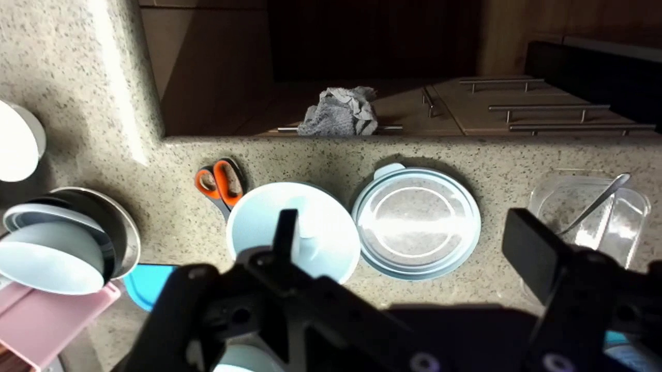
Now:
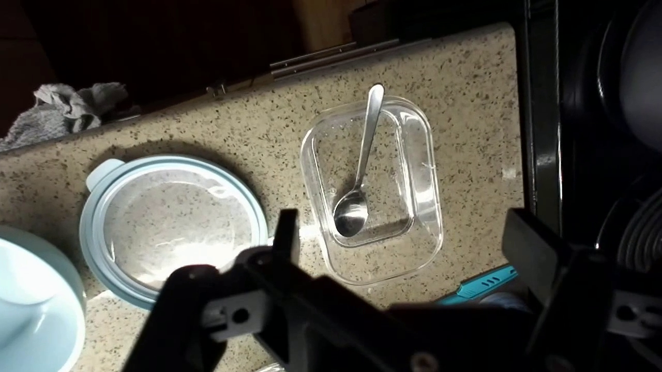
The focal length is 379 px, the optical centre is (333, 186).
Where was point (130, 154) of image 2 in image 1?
[406, 162]
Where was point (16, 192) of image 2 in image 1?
[325, 165]
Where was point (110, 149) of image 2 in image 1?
[395, 155]
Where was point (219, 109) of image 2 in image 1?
[480, 148]
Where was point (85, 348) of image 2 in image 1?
hidden
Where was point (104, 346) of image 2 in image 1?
hidden
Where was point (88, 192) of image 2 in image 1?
[371, 179]
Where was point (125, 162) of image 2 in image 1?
[405, 167]
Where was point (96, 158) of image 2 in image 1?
[384, 158]
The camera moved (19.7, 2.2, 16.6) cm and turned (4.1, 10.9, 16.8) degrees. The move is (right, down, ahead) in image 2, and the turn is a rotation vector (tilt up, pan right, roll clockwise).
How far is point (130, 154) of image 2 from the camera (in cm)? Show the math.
In image 1: (406, 162)
Lens distortion: small
Without the rotation = (406, 162) rotated by (-4.1, -10.9, -16.8) degrees = (328, 180)
Shift in x = 328 − 130 = 198 px
Pixels from centre = 328 − 333 = -5 px
Depth = (focal length × move right − pixels from centre × move ahead) ÷ shift = (379 × 19.7 − (-5) × 16.6) ÷ 198 = (7466.3 − (-83)) ÷ 198 = 7549.3 ÷ 198 = 38.1 cm
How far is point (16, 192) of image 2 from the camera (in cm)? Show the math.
In image 1: (325, 165)
Lens distortion: small
Without the rotation = (325, 165) rotated by (-4.1, -10.9, -16.8) degrees = (251, 206)
Shift in x = 251 − 16 = 235 px
Pixels from centre = 251 − 333 = -82 px
Depth = (focal length × move right − pixels from centre × move ahead) ÷ shift = (379 × 19.7 − (-82) × 16.6) ÷ 235 = (7466.3 − (-1361.2)) ÷ 235 = 8827.5 ÷ 235 = 37.6 cm
